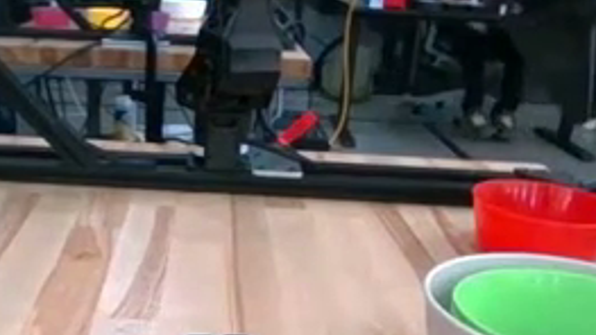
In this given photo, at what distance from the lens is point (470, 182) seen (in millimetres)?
791

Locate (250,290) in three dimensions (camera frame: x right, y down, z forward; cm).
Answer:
(-3.5, 8.9, 52.5)

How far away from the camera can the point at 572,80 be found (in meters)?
0.466

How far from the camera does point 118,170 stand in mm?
740

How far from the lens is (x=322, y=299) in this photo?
20.64 inches

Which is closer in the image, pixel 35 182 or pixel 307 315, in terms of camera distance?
pixel 307 315

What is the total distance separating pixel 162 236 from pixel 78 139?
7.73 inches

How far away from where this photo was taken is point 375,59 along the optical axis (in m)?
3.986

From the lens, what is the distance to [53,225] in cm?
62.0

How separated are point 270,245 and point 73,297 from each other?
186mm

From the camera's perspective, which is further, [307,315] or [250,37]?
[250,37]

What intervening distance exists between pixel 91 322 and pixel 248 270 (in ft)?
0.471

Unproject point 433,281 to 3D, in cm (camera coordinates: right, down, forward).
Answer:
(7.0, 6.1, 40.2)

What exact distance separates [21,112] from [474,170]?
18.50 inches

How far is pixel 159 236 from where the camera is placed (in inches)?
24.24

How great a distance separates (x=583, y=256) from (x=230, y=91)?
0.338 m

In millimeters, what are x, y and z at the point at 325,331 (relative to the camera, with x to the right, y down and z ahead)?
(17, 107, 478)

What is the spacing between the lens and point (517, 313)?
0.433 metres

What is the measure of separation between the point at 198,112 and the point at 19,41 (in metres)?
0.577

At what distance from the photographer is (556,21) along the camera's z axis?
1.504ft
